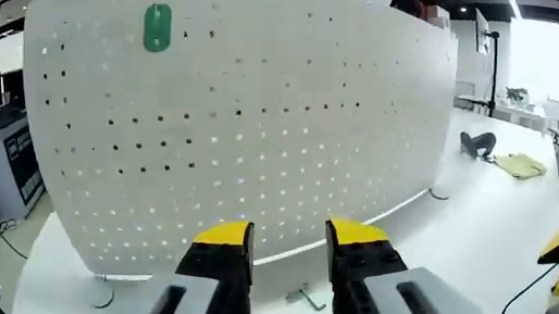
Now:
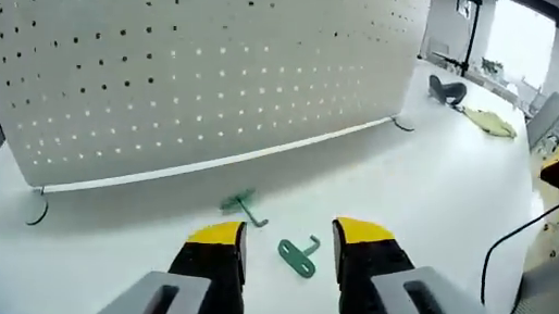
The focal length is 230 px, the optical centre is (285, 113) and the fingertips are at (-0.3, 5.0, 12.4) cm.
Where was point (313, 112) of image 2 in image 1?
[351, 197]
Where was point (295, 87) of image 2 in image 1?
[331, 178]
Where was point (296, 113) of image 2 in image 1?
[334, 201]
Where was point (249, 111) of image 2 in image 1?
[290, 206]
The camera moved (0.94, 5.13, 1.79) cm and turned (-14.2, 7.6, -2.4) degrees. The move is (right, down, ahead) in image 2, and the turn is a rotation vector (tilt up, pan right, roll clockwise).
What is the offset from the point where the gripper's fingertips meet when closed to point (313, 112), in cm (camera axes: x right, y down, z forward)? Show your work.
Same point in image 1: (351, 197)
Lens distortion: too large to triangulate
Depth by eye: about 34.7 cm
Right of the camera = (x - centre x) * depth / focal length = (313 - 285) * 34.7 / 230 = 4.2 cm
Down from the camera = (y - centre y) * depth / focal length = (112 - 113) * 34.7 / 230 = -0.2 cm
From the fingertips = (right, down, depth) - fingertips = (4.2, -0.2, 34.7) - (-0.3, 5.0, 12.4) = (4.5, -5.2, 22.3) cm
Between the fingers? no
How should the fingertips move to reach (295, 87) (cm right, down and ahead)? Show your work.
Same point in image 1: (331, 178)
Lens distortion: too large to triangulate
Depth by eye: about 30.4 cm
Right of the camera = (x - centre x) * depth / focal length = (295 - 285) * 30.4 / 230 = 1.3 cm
Down from the camera = (y - centre y) * depth / focal length = (87 - 113) * 30.4 / 230 = -3.4 cm
From the fingertips = (right, down, depth) - fingertips = (1.3, -3.4, 30.4) - (-0.3, 5.0, 12.4) = (1.6, -8.4, 18.0) cm
Between the fingers? no
